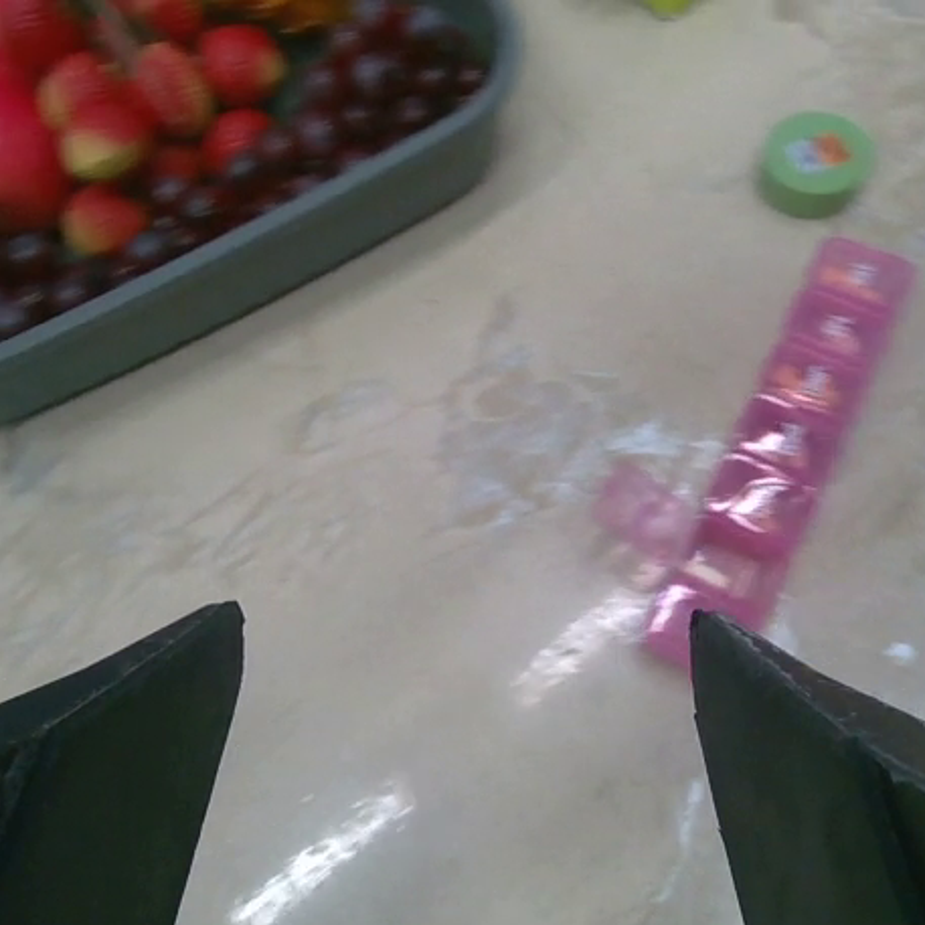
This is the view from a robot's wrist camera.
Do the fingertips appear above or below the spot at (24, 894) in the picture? Above
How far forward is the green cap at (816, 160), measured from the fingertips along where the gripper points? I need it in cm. 27.5 centimeters
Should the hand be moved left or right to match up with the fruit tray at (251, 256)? Left
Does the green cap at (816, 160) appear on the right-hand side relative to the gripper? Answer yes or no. Yes
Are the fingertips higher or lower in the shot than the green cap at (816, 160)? Lower
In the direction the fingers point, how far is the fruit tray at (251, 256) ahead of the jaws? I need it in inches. 8.8 inches
